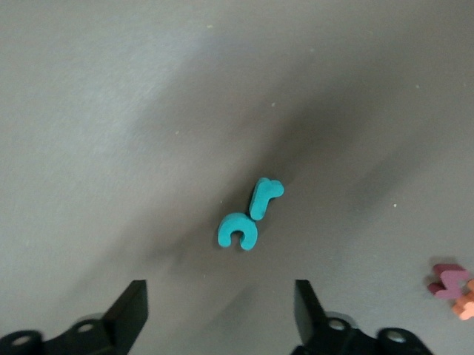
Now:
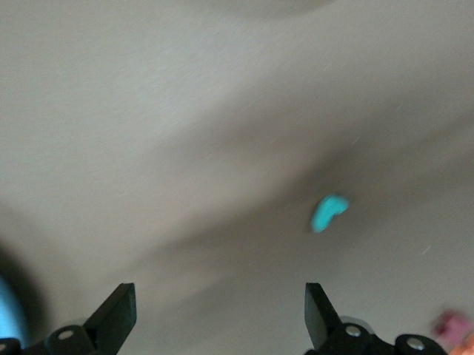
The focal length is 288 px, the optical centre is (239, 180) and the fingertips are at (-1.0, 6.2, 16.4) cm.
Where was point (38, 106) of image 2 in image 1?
out of view
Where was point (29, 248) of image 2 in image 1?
out of view
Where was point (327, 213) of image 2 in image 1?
[263, 198]
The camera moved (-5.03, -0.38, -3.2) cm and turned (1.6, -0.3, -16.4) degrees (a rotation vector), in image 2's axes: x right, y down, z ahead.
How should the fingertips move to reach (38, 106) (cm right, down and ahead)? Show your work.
Same point in image 1: out of view, so can't triangulate
Depth by eye ≈ 19.1 cm
Right of the camera ≈ -13.5 cm
Down from the camera ≈ -5.0 cm
From the fingertips = (right, down, depth) - fingertips = (-13.5, -5.0, 19.1) - (-1.0, 6.2, 16.4) = (-12.5, -11.2, 2.7) cm
Between the fingers? no
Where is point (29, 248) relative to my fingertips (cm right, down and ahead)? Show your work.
Same point in image 1: out of view, so can't triangulate
Depth by eye ≈ 21.7 cm
Right of the camera ≈ -16.0 cm
Down from the camera ≈ 5.2 cm
From the fingertips = (right, down, depth) - fingertips = (-16.0, 5.2, 21.7) - (-1.0, 6.2, 16.4) = (-15.0, -1.0, 5.3) cm
Between the fingers? no
